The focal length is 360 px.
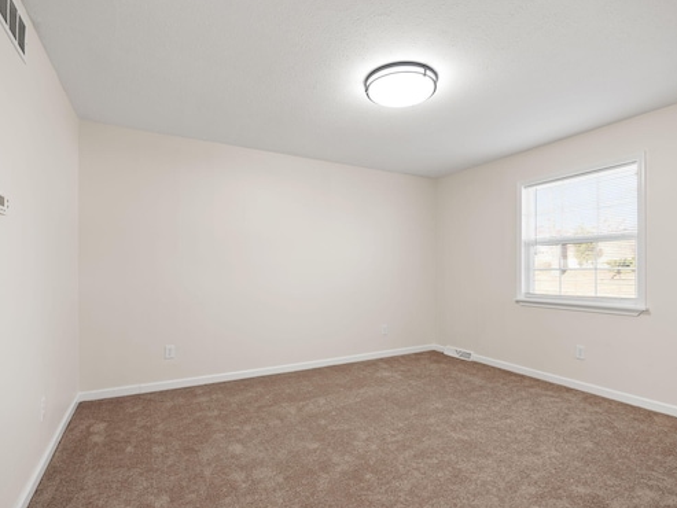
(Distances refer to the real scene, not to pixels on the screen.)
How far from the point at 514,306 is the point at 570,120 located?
2.02 m

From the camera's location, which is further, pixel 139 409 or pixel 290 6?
pixel 139 409

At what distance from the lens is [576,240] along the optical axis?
3.62 m

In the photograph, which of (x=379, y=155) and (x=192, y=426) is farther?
(x=379, y=155)

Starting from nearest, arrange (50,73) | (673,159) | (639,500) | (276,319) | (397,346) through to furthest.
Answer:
(639,500) < (50,73) < (673,159) < (276,319) < (397,346)

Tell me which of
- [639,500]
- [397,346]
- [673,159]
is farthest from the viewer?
[397,346]

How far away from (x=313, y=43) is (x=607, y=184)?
300cm

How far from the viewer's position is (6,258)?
1.65 metres

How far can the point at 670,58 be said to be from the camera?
225 centimetres

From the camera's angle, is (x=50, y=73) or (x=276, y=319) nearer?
(x=50, y=73)

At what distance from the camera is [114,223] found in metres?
3.40

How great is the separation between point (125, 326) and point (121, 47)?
234 cm

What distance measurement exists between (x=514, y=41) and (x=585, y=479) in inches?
98.9

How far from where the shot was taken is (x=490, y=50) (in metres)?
2.19

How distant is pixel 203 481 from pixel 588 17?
3.23 m

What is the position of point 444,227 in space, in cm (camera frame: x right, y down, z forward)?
(152, -37, 516)

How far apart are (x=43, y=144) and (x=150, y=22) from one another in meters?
1.00

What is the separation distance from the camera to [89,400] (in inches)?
127

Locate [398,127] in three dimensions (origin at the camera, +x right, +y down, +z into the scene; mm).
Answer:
(571, -1178, 3414)

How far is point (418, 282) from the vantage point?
5164mm

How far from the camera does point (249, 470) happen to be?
2100 millimetres

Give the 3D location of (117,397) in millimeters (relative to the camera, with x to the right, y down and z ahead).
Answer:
(-2002, 1311, 3307)

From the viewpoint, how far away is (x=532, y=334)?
392 centimetres
